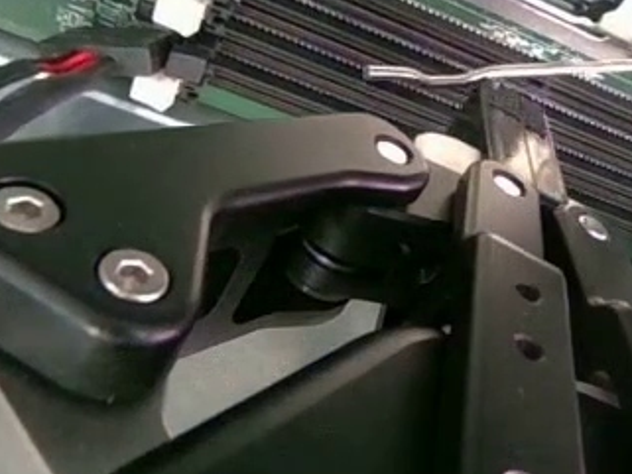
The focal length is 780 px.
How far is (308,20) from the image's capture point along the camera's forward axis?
6.49 inches

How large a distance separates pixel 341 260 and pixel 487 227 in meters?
0.02

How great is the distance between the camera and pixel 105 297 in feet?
0.24

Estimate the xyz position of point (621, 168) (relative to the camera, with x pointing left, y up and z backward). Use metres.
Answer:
(-0.076, 0.017, -0.186)

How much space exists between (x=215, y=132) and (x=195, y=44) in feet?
0.22

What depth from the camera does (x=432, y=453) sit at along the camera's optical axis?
74 millimetres

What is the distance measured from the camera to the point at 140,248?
0.08 metres

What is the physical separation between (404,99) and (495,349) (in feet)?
0.35

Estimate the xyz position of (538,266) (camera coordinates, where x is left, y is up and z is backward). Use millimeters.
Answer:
(-29, -4, -99)

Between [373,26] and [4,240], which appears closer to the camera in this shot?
[4,240]

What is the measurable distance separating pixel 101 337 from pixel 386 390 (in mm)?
28

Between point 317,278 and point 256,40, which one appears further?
point 256,40

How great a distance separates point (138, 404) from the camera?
3.05 inches

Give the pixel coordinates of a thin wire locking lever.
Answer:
[469,75]

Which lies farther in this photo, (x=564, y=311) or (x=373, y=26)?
(x=373, y=26)

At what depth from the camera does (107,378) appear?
0.07 meters

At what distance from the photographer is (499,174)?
12.1cm

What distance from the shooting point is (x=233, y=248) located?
0.323 feet
